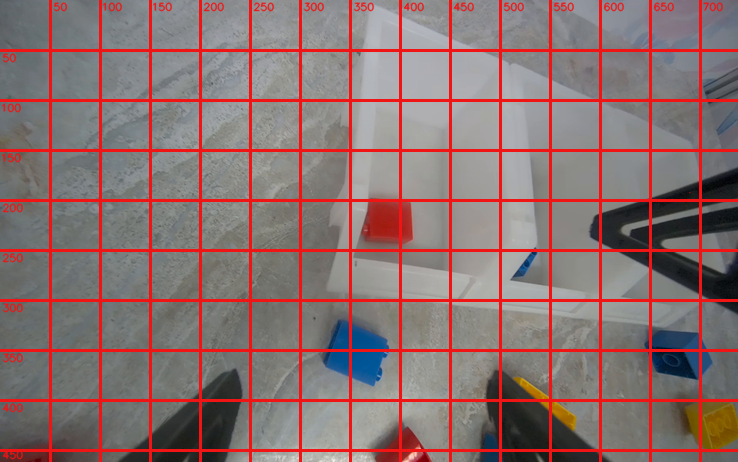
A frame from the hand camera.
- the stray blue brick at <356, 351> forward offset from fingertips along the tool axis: 6.6 centimetres
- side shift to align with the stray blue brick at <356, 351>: 0.6 centimetres to the left
